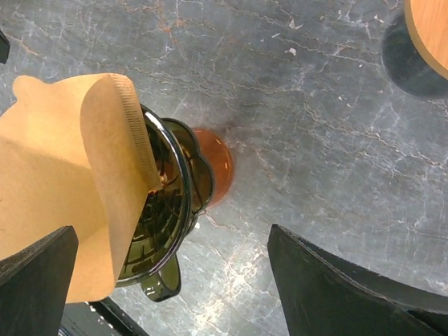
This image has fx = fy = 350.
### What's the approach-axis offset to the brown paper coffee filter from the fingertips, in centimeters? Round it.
3 cm

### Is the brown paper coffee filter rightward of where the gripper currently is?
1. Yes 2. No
2

